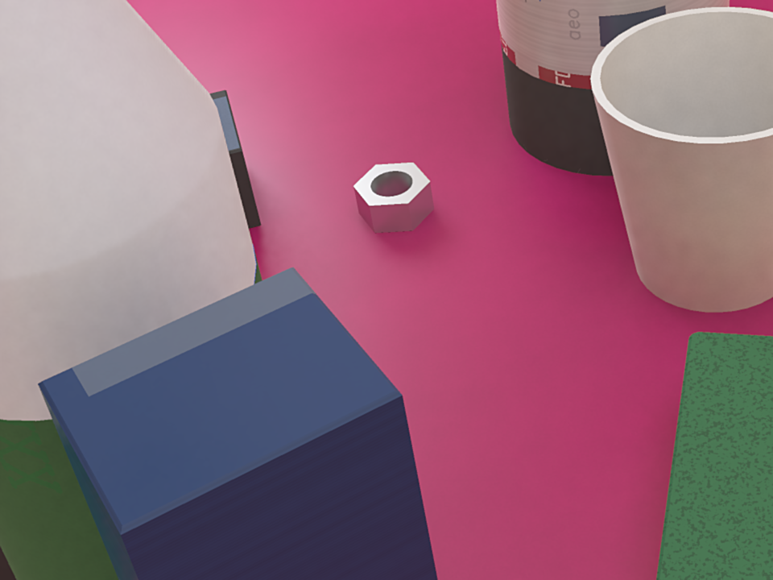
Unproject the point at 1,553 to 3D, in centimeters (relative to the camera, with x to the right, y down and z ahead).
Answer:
(-11.0, 7.6, 42.3)

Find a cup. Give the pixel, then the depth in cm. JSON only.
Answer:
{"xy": [688, 181], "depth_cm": 45.9}

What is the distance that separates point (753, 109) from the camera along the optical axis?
0.513 m

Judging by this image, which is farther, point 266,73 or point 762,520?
point 266,73

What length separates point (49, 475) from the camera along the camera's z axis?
0.985 feet

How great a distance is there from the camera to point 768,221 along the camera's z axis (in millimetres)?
473

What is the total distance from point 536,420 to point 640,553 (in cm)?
6.3

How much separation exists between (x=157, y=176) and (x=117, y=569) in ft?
0.236

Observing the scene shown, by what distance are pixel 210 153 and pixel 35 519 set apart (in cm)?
8.9

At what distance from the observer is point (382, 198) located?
0.556m

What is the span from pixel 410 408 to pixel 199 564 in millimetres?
265

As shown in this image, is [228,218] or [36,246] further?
[228,218]

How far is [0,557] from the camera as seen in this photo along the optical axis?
423 mm

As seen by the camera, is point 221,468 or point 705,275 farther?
point 705,275

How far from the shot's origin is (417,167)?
56.8 cm

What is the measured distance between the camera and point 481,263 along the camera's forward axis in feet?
1.775

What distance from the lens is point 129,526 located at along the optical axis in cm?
21.6

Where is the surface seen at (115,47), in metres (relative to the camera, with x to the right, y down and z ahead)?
(-0.049, -0.044, 0.269)
